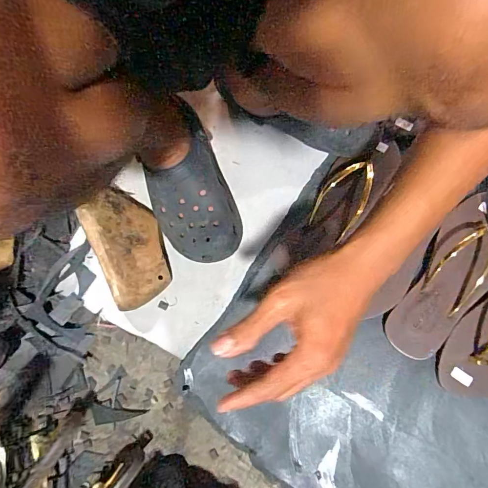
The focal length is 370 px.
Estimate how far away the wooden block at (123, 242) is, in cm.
50.0
